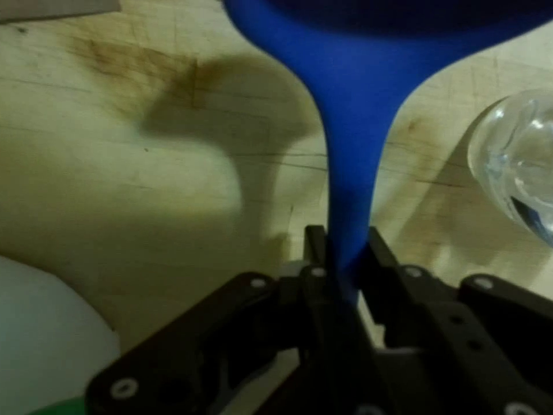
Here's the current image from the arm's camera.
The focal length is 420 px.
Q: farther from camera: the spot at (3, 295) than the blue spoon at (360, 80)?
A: Yes
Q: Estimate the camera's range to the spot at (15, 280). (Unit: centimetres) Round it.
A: Approx. 20 cm
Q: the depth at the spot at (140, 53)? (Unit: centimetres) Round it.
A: Approx. 19 cm
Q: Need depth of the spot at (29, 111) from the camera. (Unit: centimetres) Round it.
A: Approx. 20 cm
